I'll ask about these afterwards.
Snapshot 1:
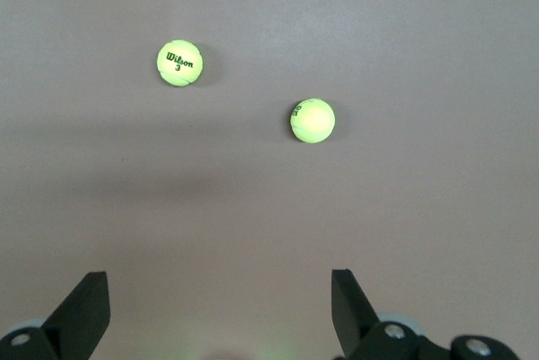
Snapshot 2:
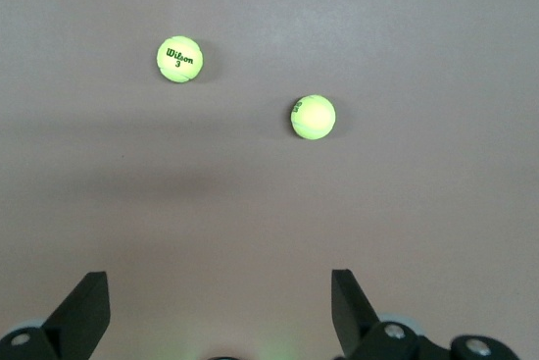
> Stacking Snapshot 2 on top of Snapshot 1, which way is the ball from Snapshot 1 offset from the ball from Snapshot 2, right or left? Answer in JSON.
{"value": "left"}
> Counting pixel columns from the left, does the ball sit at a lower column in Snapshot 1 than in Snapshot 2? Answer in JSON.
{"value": "yes"}
